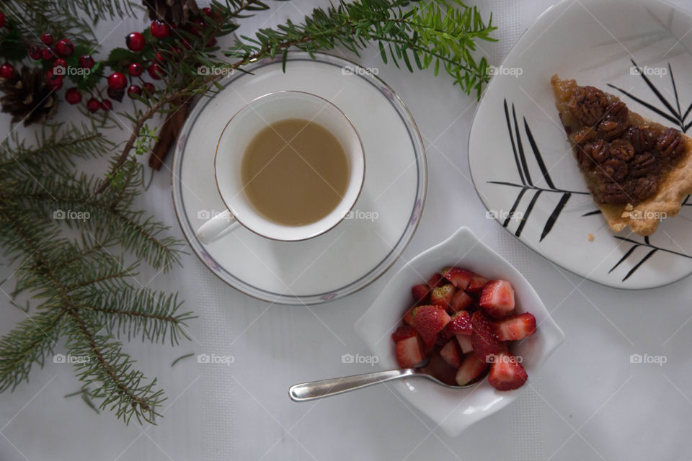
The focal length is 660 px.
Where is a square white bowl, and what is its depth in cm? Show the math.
Pixel: (400, 300)
Edges: (445, 240), (468, 426)
Size in the image = √((468 − 445)² + (426 − 240)²) = 187 px
True size ≈ 10.9 cm
Distance = focal length × true size / size in the image = 660 × 10.9 / 187 = 38.5 cm
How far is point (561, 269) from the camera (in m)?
0.427
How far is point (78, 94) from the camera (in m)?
0.412
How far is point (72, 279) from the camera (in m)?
0.398
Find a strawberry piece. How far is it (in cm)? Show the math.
Pixel: (484, 337)
Edges: (476, 311), (486, 361)
Size in the image = √((486 − 476)² + (361 − 311)²) = 51 px
True size ≈ 3.0 cm
Distance = focal length × true size / size in the image = 660 × 3.0 / 51 = 38.8 cm
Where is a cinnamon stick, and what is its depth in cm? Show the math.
Pixel: (169, 133)
Edges: (152, 167), (188, 98)
Size in the image = √((188 − 152)² + (167 − 98)²) = 78 px
True size ≈ 4.9 cm
Distance = focal length × true size / size in the image = 660 × 4.9 / 78 = 41.5 cm
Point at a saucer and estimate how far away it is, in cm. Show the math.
Pixel: (351, 235)
Edges: (204, 261), (409, 114)
Size in the image = √((409 − 204)² + (261 − 114)²) = 252 px
True size ≈ 15.5 cm
Distance = focal length × true size / size in the image = 660 × 15.5 / 252 = 40.6 cm
